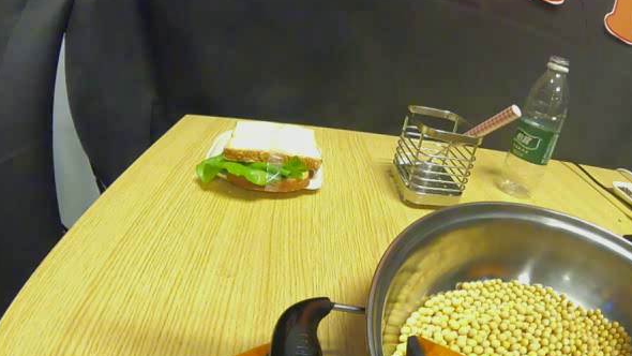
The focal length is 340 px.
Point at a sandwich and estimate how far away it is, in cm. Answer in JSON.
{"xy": [269, 161], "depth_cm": 34.0}
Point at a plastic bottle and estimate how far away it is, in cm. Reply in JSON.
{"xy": [545, 105], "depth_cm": 39.7}
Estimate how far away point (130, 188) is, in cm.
30.6
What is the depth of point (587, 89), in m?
0.64
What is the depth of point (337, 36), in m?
0.59
